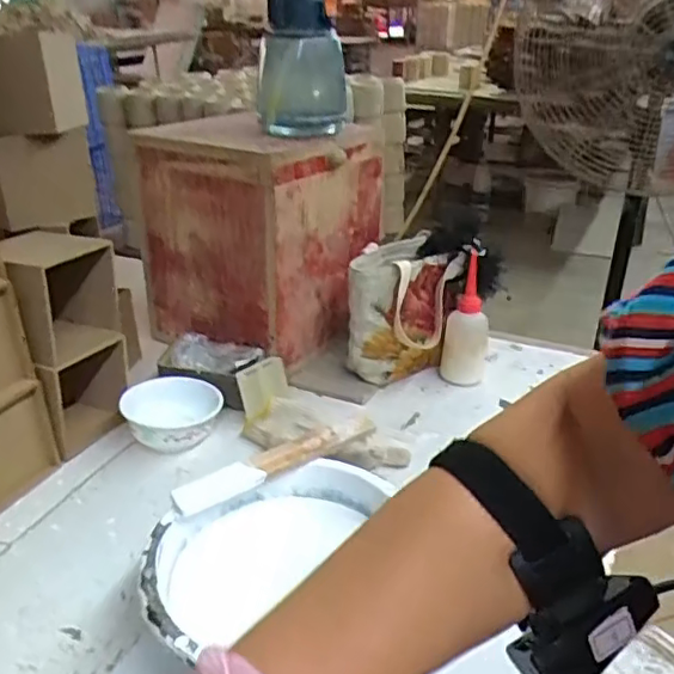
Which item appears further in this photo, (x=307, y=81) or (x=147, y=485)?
(x=307, y=81)

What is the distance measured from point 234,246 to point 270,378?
0.577ft

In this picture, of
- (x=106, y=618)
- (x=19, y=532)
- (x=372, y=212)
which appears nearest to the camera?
(x=106, y=618)

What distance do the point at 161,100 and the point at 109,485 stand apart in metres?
2.039

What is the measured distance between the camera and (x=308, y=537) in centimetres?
65.0

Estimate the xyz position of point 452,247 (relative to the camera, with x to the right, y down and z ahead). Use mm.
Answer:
(160, -123, 936)

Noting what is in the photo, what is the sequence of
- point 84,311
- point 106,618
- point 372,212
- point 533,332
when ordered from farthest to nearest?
1. point 533,332
2. point 372,212
3. point 84,311
4. point 106,618

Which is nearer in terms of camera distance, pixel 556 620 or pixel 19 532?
pixel 556 620

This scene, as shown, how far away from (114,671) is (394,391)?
0.476 m

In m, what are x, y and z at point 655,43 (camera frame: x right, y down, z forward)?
(0.501, -0.461, 1.062)

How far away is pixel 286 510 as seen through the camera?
0.643 meters

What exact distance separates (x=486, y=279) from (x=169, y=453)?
0.484m

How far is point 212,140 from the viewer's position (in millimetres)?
837

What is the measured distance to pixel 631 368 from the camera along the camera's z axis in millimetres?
252

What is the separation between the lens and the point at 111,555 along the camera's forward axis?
0.645 meters

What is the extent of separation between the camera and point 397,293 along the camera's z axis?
2.873 ft

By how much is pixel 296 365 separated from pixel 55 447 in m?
0.320

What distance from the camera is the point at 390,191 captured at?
112.96 inches

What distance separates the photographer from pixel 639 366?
250 mm

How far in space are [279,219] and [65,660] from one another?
51.3 cm

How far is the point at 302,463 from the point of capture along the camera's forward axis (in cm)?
62.2

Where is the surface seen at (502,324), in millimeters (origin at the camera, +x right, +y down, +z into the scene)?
(575, -44, 2346)
